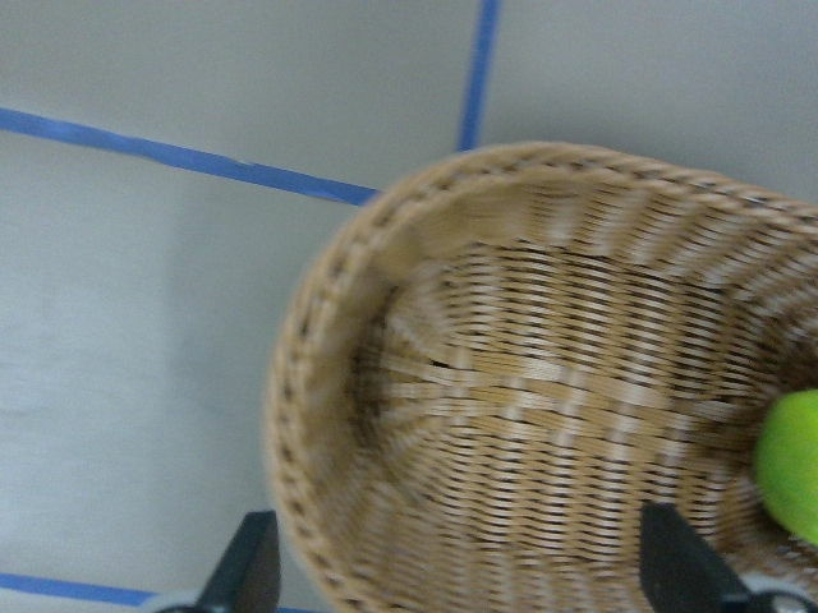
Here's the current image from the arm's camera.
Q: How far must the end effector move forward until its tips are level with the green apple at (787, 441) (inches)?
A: around 5.1 inches
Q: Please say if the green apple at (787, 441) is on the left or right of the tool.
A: right
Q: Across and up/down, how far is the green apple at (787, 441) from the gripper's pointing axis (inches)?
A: right: 6.7 inches, down: 0.8 inches
